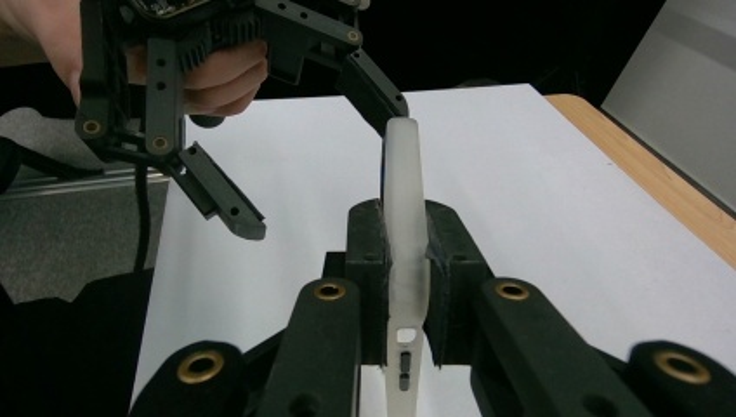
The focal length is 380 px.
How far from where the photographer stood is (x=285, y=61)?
0.610 feet

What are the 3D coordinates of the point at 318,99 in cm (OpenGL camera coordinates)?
(-6.7, 14.8, -51.7)

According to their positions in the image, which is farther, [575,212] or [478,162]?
[478,162]

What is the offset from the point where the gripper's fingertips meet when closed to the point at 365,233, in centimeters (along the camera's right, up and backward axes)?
(-0.9, 0.0, 2.2)

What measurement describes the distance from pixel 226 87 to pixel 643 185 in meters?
0.486

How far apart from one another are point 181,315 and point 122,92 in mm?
194

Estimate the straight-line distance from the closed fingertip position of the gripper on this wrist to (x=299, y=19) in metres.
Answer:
0.114

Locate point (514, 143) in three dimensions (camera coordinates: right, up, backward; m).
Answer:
(0.184, 0.080, -0.468)

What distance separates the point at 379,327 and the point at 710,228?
49.9cm

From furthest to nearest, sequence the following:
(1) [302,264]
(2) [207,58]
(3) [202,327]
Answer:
(1) [302,264] > (3) [202,327] > (2) [207,58]

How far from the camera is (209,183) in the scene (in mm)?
138

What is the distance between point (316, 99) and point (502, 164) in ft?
0.848

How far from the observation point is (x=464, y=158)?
43.9 cm

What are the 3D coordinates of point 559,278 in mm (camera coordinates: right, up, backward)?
(167, -62, -325)

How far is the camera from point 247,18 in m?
0.169

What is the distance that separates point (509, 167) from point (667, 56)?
1397mm

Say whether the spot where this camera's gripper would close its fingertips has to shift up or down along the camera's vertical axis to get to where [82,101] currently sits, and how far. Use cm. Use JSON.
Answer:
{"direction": "up", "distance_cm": 4.4}

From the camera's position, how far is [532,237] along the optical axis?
0.358m

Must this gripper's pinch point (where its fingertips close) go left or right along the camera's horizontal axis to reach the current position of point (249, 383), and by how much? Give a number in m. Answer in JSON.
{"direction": "left", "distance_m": 0.028}

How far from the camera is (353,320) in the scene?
6.3 centimetres

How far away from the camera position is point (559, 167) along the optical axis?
0.439m

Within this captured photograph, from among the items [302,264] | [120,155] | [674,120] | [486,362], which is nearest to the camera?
[486,362]

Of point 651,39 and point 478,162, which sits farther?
point 651,39

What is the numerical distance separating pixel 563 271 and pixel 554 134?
22.9cm

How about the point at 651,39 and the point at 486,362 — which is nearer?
the point at 486,362

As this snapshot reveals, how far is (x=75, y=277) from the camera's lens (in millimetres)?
972

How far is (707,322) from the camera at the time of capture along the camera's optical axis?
0.303m
